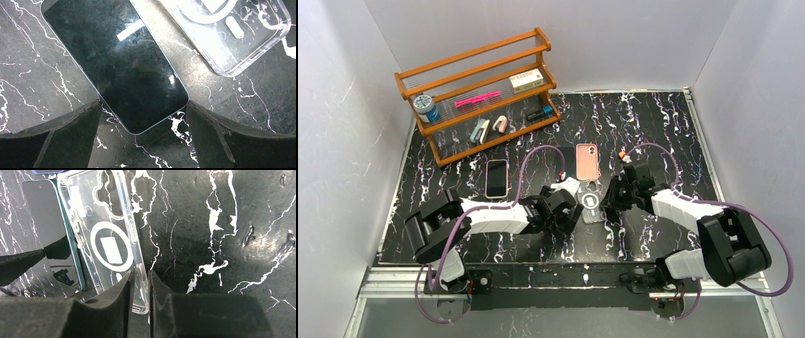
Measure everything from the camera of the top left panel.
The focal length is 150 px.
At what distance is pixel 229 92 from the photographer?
0.494 ft

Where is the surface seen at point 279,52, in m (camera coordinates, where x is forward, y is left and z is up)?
(0.145, -0.130, 0.032)

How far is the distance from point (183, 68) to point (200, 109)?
0.048 m

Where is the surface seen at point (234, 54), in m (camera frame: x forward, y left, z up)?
(0.144, -0.086, 0.030)

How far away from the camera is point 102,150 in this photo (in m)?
0.160

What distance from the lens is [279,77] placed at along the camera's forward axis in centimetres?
14.9

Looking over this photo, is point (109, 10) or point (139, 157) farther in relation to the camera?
point (139, 157)

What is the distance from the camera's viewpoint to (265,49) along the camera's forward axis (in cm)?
14.4

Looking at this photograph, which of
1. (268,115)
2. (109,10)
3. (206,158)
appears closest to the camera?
(206,158)

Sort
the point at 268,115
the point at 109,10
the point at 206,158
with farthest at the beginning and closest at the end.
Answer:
the point at 268,115 > the point at 109,10 > the point at 206,158

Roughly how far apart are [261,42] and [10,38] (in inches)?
9.28

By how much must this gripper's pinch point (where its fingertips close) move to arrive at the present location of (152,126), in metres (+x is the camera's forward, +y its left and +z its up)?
(0.006, -0.010, -0.024)

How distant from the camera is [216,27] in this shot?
5.47 inches

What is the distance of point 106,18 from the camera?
0.136m

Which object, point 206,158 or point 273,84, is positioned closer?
point 206,158

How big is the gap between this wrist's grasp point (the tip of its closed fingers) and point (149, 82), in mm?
21

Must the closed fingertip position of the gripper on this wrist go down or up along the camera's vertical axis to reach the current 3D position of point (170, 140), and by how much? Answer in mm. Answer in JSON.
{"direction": "down", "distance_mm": 41}

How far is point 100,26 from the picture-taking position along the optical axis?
0.452 ft

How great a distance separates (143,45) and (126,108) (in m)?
0.064

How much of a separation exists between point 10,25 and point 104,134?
5.29 inches

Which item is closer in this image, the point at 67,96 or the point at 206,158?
the point at 206,158

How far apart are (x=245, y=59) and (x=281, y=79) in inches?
1.71

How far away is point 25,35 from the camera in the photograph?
13.8cm

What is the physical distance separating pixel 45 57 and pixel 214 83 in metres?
0.165

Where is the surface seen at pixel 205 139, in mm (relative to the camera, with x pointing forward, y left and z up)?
(100, -40, -36)

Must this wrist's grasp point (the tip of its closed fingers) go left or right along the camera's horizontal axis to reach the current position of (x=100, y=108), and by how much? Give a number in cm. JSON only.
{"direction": "left", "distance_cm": 4.1}

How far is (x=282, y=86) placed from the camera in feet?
0.494
